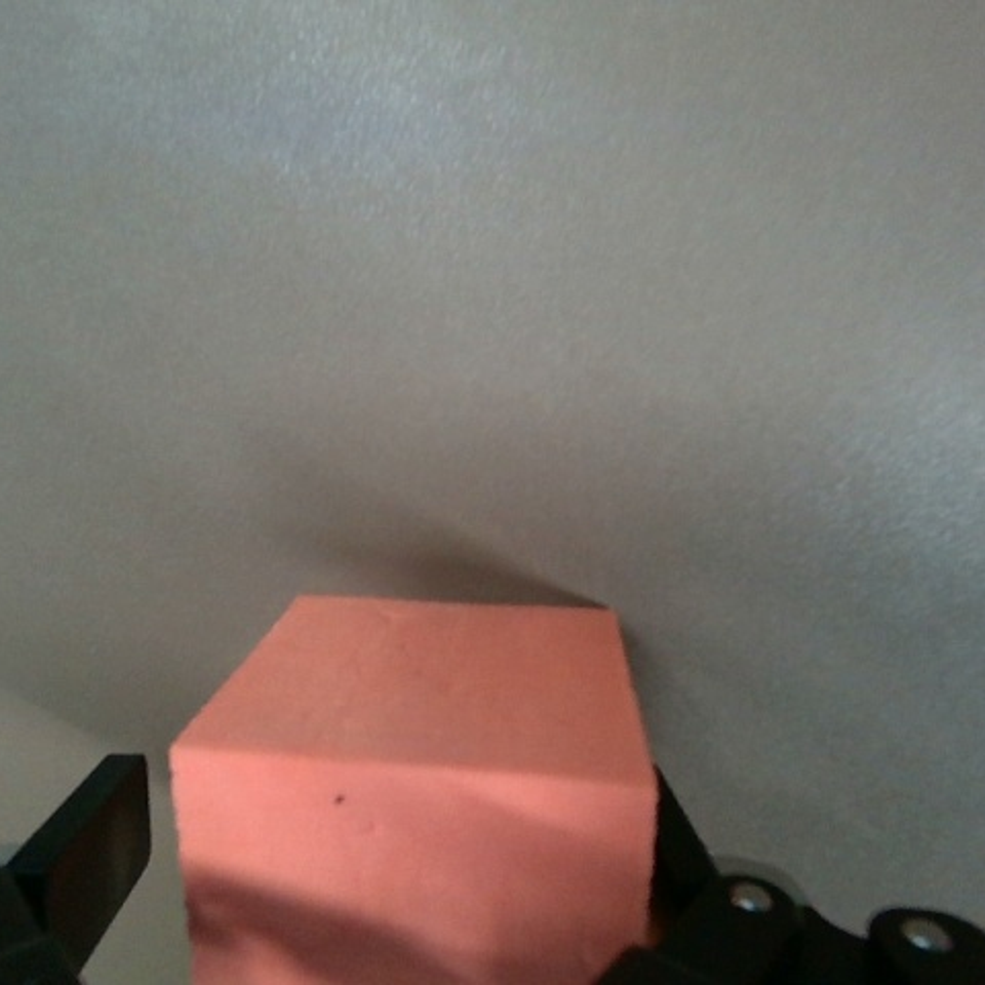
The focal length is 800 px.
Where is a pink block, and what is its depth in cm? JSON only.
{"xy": [415, 784], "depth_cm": 10.0}
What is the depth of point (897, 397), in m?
0.136
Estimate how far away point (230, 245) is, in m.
0.144
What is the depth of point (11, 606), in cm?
16.8
